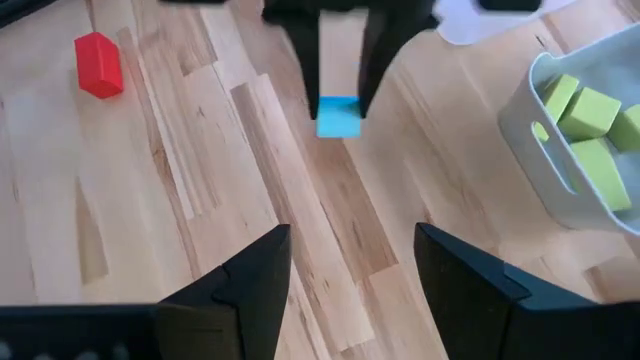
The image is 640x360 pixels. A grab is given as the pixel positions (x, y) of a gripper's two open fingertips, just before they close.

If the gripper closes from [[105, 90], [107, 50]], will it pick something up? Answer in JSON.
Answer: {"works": false, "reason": "too_narrow"}

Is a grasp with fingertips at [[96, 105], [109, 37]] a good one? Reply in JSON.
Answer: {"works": true}

